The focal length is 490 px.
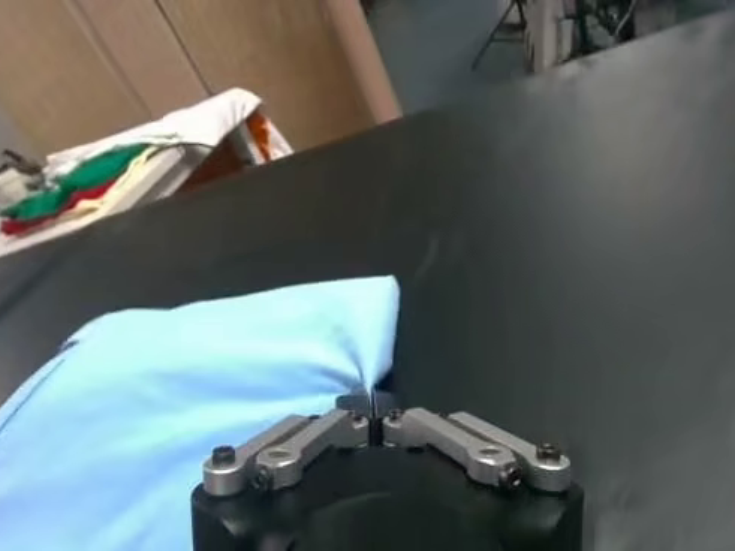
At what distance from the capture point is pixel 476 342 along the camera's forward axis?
0.245m

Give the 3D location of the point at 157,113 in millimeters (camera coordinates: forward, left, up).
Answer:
(2032, 880, 681)

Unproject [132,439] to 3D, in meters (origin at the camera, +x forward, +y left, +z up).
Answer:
(0.227, 0.112, -0.078)

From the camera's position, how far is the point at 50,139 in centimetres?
201.7

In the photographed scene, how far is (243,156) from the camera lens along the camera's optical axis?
3.935 feet

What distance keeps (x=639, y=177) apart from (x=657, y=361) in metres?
0.135

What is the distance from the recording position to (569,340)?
225 millimetres

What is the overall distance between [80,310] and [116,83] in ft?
6.161

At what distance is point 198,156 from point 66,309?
54.4 cm

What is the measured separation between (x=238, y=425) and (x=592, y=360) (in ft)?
0.546

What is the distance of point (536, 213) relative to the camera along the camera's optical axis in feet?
1.000

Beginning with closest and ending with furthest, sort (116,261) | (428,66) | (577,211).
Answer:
(577,211)
(116,261)
(428,66)

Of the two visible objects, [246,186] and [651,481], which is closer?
[651,481]

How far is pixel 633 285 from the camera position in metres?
0.234

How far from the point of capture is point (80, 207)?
767 millimetres

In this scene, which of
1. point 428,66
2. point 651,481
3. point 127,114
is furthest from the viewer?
point 428,66

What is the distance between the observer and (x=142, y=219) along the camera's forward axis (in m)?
0.629

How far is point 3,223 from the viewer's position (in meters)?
0.832

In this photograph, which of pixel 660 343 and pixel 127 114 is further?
pixel 127 114

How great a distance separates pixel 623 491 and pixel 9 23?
7.841 feet

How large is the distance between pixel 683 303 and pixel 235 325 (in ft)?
0.700

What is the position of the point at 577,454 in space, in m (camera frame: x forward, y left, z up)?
(0.184, -0.078, -0.066)
